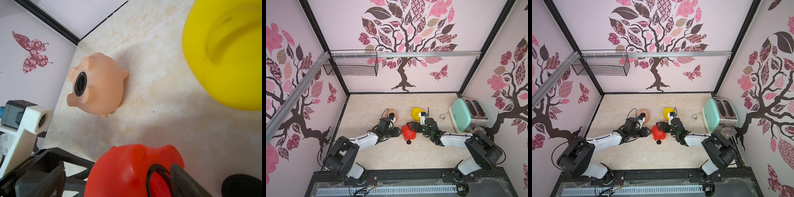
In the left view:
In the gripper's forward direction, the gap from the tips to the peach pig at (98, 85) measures 13.3 cm.
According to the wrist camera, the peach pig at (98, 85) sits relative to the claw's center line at 2.2 cm up.
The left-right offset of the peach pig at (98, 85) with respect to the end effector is 3.3 cm to the left.
